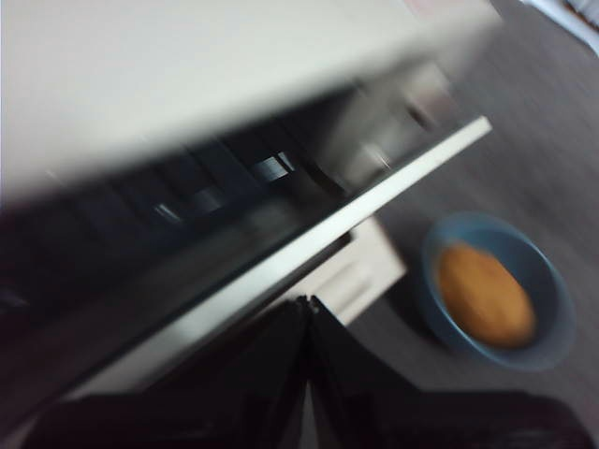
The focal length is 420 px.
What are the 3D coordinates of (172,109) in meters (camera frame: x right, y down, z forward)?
(-0.042, -0.036, 0.133)

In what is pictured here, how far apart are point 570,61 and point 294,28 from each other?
0.666 m

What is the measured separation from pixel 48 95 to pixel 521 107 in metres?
0.572

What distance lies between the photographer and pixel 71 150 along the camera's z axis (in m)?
0.116

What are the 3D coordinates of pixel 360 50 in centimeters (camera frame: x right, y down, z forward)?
(2.2, -7.2, 17.6)

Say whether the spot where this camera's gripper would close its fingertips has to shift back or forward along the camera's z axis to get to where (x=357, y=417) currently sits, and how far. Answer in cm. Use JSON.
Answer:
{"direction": "back", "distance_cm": 6.1}

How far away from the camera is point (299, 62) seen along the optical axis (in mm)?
162

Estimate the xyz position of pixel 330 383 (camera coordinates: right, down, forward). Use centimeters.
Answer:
(0.5, 3.1, 8.3)

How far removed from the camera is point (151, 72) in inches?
5.49

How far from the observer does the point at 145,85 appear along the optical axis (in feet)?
0.445

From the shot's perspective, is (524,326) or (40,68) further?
(524,326)

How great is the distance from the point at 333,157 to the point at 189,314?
0.132 m

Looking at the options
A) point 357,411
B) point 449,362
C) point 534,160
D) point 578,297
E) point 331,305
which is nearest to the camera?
point 357,411

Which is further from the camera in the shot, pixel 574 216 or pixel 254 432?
pixel 574 216

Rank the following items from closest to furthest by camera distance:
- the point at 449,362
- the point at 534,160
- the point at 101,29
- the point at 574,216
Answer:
the point at 101,29 < the point at 449,362 < the point at 574,216 < the point at 534,160

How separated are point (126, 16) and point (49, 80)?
0.042 metres

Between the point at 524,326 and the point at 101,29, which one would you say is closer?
the point at 101,29

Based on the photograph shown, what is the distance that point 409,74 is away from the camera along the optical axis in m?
0.197

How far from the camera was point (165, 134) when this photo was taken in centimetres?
12.7

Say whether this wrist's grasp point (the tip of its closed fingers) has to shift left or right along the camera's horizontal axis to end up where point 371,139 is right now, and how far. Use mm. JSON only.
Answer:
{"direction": "right", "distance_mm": 36}

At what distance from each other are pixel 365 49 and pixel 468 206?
30.0cm

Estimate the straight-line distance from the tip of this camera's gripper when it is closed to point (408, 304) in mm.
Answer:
252

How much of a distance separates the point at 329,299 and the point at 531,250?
24.9cm

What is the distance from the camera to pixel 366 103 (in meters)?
0.199

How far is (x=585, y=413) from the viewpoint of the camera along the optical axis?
13.76 inches

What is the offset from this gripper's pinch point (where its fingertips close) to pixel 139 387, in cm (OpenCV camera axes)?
(-5.4, 2.2, 1.2)

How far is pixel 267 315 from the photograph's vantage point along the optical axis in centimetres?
16.5
